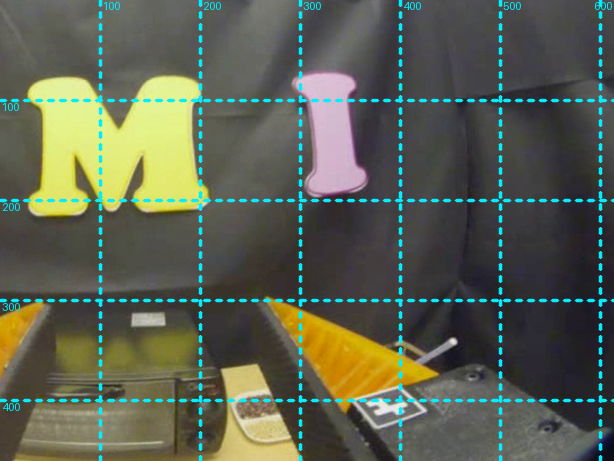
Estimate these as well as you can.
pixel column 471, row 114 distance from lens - 1013 mm.
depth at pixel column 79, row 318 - 532 mm.
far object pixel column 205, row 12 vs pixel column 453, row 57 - Pixel column 453, row 57.
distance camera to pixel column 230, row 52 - 759 mm.
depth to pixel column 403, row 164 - 969 mm.
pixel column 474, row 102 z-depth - 997 mm.
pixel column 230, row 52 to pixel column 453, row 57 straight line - 666 mm.
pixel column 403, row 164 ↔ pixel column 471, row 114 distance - 284 mm.
